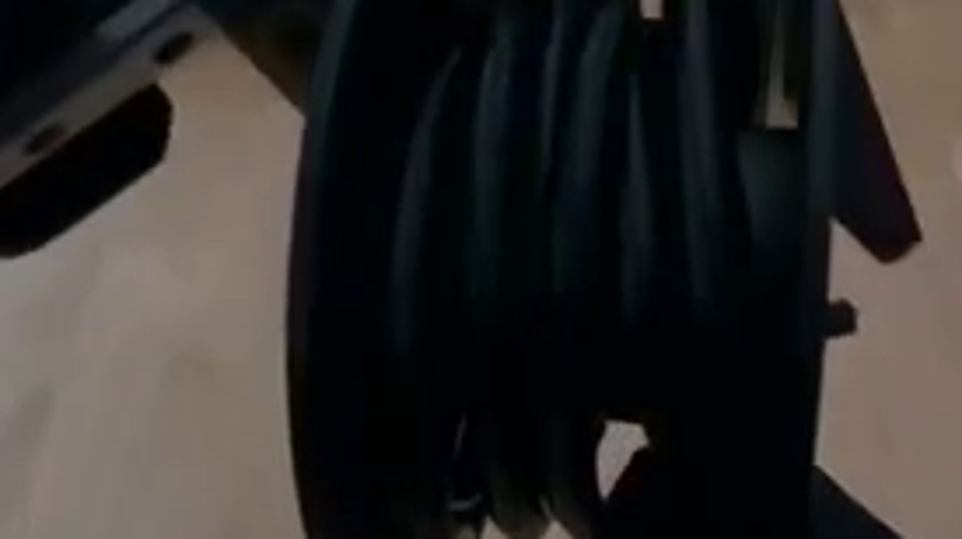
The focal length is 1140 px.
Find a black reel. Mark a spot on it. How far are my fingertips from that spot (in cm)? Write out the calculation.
Where the fingertips would meet: pixel (756, 519), depth ≈ 11.0 cm
Black reel: pixel (561, 260), depth ≈ 9.5 cm
Ahead = object depth - fingertip depth = 9.5 - 11.0 = -1.5 cm
Right of the fingertips ≈ -1.8 cm
Down from the fingertips ≈ -2.4 cm
Straight-line distance = sqrt(ahead^2 + right^2 + down^2) = sqrt((-1.5)^2 + (-1.8)^2 + (-2.4)^2) = 3.4 cm
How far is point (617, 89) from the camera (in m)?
0.100
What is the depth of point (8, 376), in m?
0.302
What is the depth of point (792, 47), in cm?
10.2
